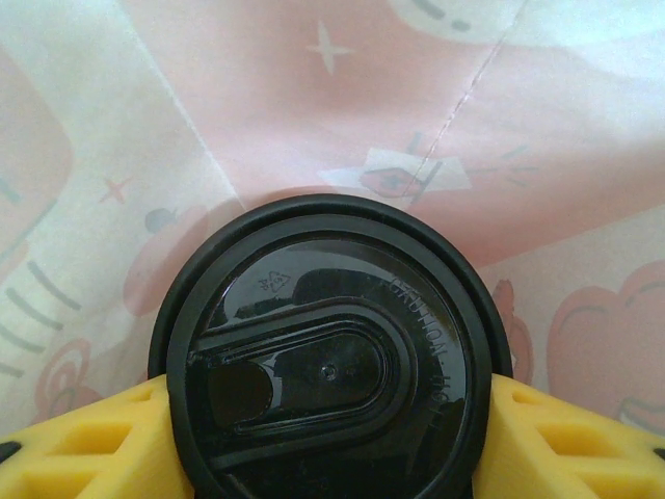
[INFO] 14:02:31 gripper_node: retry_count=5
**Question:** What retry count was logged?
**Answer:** 5 retries

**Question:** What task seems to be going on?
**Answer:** Gripping a lidded cup

**Question:** Please give distance of the black-lidded takeout coffee @ (326,365) from the surface at (254,392). In centimeters, please. Just the number.
**Answer:** 1.6

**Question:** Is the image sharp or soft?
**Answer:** The image is a little soft and grainy, though the main shapes are clear.

**Question:** I'd like the distance from the camera to the surface at (354,481). In centimeters, please. Just the number.
**Answer:** 8.1

**Question:** distance from camera to the black-lidded takeout coffee @ (326,365) in centimeters? Just the number.
**Answer:** 8.6

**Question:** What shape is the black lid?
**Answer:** The black lid is round.

